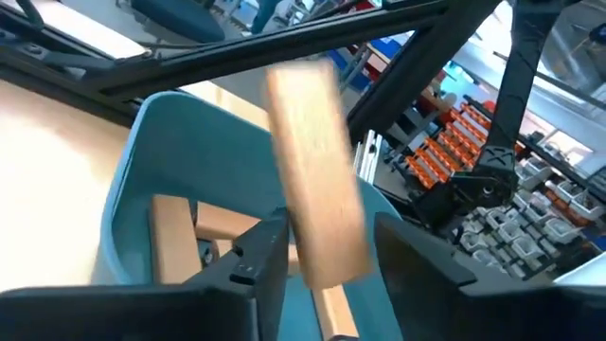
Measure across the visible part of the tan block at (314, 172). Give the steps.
Real span ≈ 2.6 cm
Edge pixels: (281, 180), (352, 165)
Span in pixels = √((352 - 281)² + (180 - 165)²) = 73 px
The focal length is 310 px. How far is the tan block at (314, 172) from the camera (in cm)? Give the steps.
Distance from the camera = focal length · real span / span in pixels = 310 · 2.6 / 73 = 11.0 cm
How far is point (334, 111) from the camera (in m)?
0.108
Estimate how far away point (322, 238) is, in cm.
10.2
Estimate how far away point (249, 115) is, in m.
0.426
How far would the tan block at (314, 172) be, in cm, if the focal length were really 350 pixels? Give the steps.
Distance from the camera = focal length · real span / span in pixels = 350 · 2.6 / 73 = 12.5 cm
